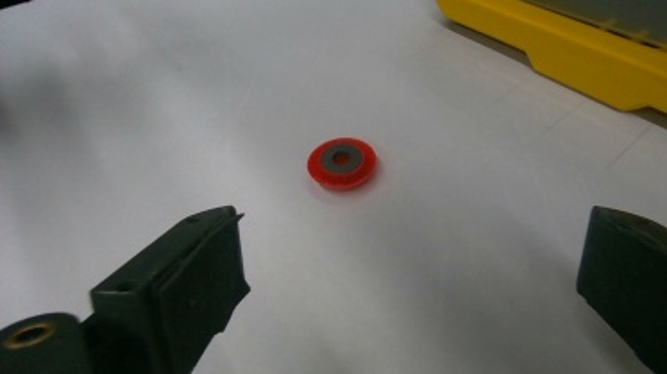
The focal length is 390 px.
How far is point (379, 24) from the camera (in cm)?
24.5
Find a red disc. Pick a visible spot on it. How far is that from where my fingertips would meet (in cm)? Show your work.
Where the fingertips would meet: pixel (409, 237), depth ~ 11.2 cm
Red disc: pixel (344, 160), depth ~ 16.7 cm
Ahead = object depth - fingertip depth = 16.7 - 11.2 = 5.5 cm
Right of the fingertips ~ -2.3 cm
Down from the fingertips ~ -3.0 cm
Total distance = sqrt(ahead**2 + right**2 + down**2) = sqrt(5.5**2 + (-2.3)**2 + (-3.0)**2) = 6.7 cm
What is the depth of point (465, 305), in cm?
13.0
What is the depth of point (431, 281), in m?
0.136
